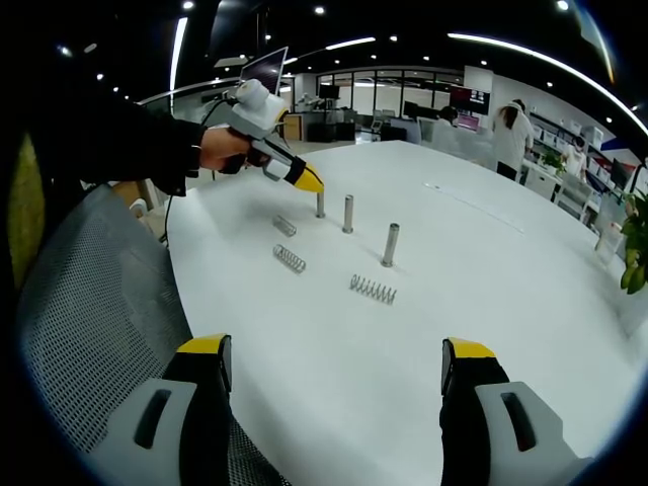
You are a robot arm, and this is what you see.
Query: what depth is point <345, 94> at
Reply in plain English.
Result: Measured from the camera, point <345, 94> is 479 cm away.
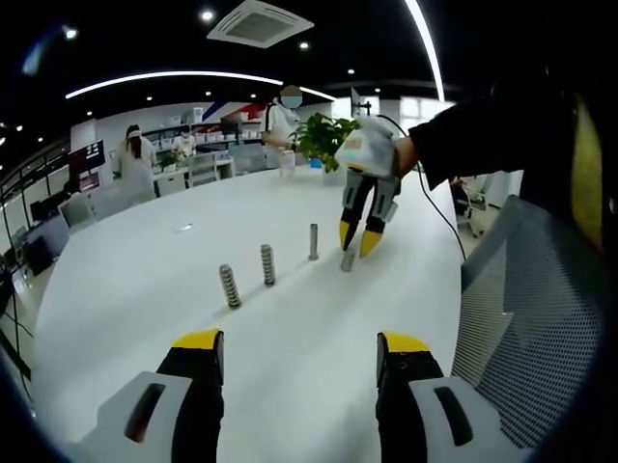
Query: what depth is point <466, 302> at
Reply in plain English.
Result: Measured from the camera, point <466, 302> is 23 cm away.
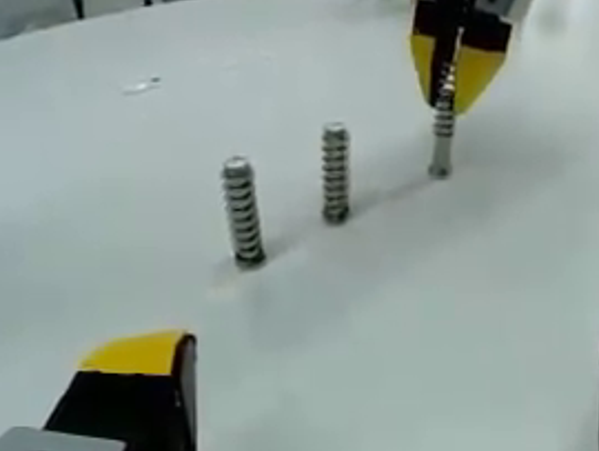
Query: what depth is point <475, 201> at
Reply in plain English.
Result: Measured from the camera, point <475, 201> is 29 cm away.
